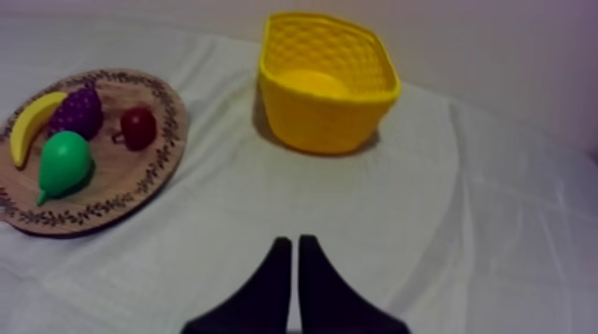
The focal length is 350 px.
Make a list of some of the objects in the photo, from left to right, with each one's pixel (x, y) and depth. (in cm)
1. yellow toy banana: [38, 113], 36.8 cm
2. green toy pear: [66, 159], 30.8 cm
3. purple toy grapes: [81, 113], 36.2 cm
4. round wooden plate: [123, 179], 35.9 cm
5. red toy apple: [138, 125], 37.8 cm
6. yellow basket: [327, 83], 56.9 cm
7. white tablecloth: [460, 218], 42.6 cm

